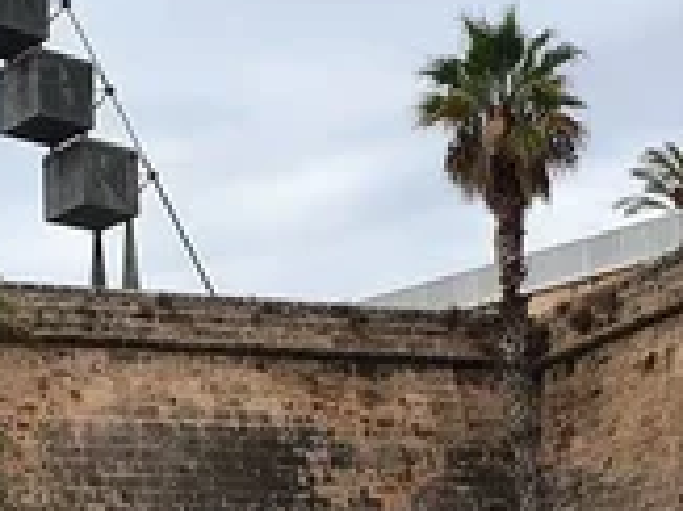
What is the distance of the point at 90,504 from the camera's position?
61.1ft

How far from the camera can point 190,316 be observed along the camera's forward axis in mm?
19888

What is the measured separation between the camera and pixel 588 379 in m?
19.9

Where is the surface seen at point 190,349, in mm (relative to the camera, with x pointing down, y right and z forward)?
(999, -1602, 19789)

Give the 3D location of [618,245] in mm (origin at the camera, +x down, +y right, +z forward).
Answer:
(-129, 3934, 27694)

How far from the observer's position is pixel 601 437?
1953cm

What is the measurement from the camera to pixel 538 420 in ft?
67.3

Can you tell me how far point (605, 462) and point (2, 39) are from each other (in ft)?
44.2

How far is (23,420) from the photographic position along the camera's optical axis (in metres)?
18.8

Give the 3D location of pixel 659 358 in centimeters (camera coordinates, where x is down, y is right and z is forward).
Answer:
(102, 309, 1886)

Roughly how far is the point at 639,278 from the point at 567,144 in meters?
1.53

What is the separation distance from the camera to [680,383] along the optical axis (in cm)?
1852

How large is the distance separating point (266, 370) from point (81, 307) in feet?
7.09

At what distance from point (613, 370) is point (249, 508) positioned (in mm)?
3974

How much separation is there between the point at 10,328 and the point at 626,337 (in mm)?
6229

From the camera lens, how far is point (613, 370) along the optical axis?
19502 mm

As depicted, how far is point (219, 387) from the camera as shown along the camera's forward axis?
1979 cm
